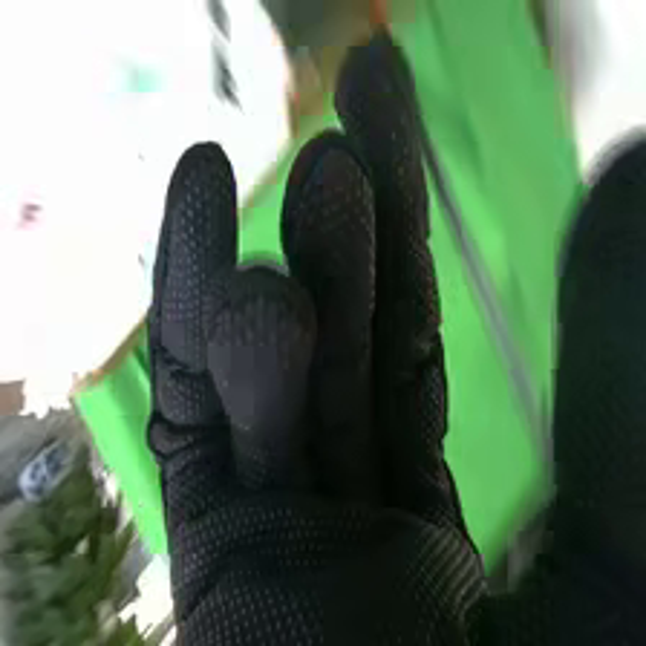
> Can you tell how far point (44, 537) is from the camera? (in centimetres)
224.1 centimetres
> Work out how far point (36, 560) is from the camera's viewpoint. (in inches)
87.0 inches
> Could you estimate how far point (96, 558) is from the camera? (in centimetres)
232.5 centimetres
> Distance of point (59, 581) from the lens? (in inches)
87.3 inches
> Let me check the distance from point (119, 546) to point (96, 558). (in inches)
5.6 inches
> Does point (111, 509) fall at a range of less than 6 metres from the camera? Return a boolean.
True
